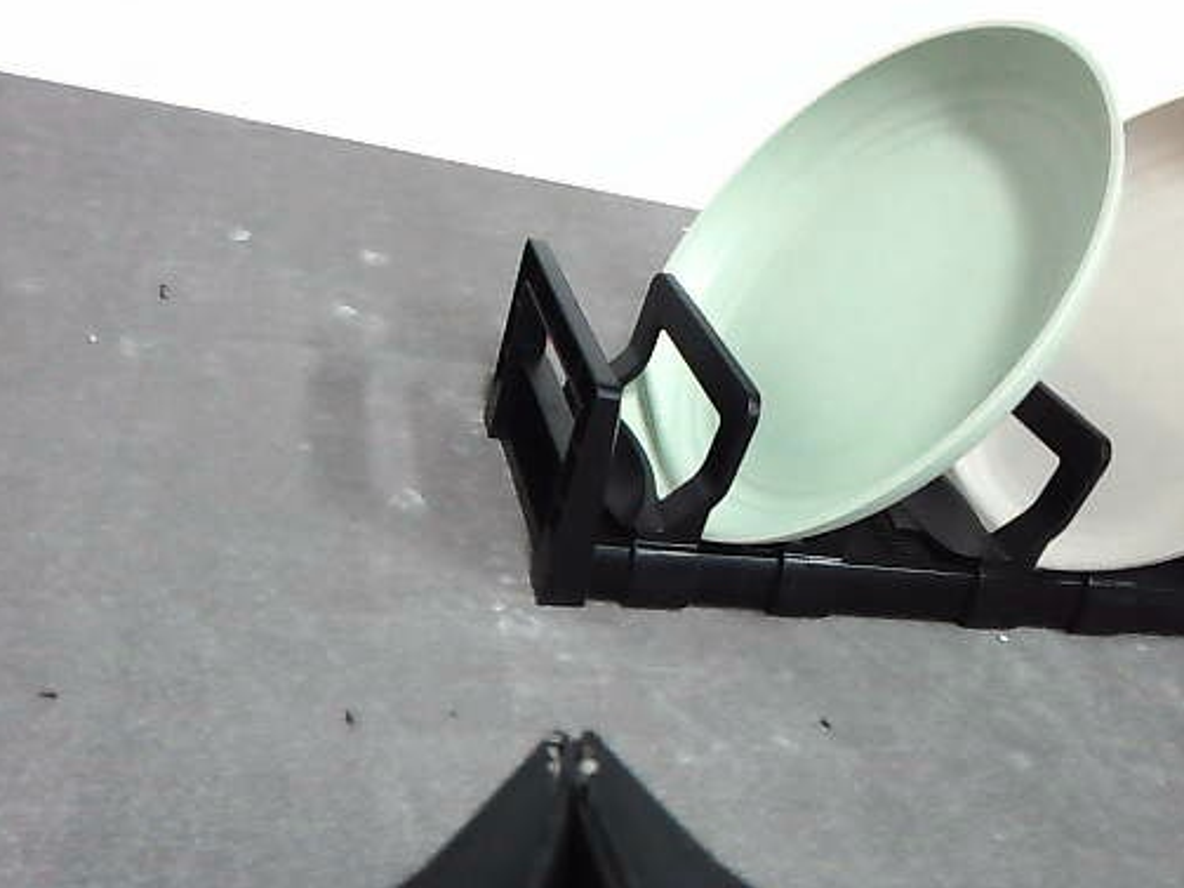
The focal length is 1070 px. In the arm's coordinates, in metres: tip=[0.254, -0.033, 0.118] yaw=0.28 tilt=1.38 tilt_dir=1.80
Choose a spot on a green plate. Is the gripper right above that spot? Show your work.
Green plate: pixel (886, 272)
Spot straight below the gripper: below the image
Gap right in the image ~ 0.116 m
Gap up in the image ~ 0.283 m
Image right, in the arm's axes = (cos(yaw), sin(yaw)) = (cos(0.28), sin(0.28)) = (0.961, 0.276)
Image up, in the arm's axes = (-sin(yaw), cos(yaw)) = (-0.276, 0.961)
Move = gap right * image right + gap up * image up = 0.116 * (0.961, 0.276) + 0.283 * (-0.276, 0.961) = (0.033, 0.304) m
New position = tip + move = (0.254, -0.033) + (0.033, 0.304) = (0.287, 0.271) m
Length of the move = sqrt(0.033**2 + 0.304**2) = 0.306 m
Lined up (within 0.02 m)? 0.306 >= 0.02, so no
